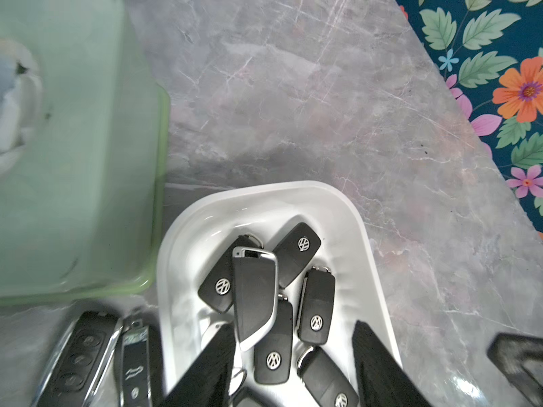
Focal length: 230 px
**How far does the camera sit from the pale green box at [71, 176]?
A: 11.2 cm B: 17.5 cm**
A

**How far left or right of the fingertips is the silver-edged car key at [255, 296]?
A: 3.5 cm right B: 3.5 cm left**
B

**Please report the up or down distance, in the wrist camera image, between the gripper's pointing line and the pale green box at [71, 176].
A: 4.9 cm up B: 4.9 cm down**
A

**Report fingertip-to-storage box at [343, 234] range.
A: 22.0 cm B: 13.8 cm**
B

**Which way must you shift to be aligned with the pale green box at [71, 176]: left or right?
A: left B: right**
A

**If the hand keeps moving straight where it points, how far until the fingertips are level with the silver-edged car key at [255, 296]?
A: 2.5 cm B: 12.3 cm C: 7.3 cm D: 4.3 cm**
C

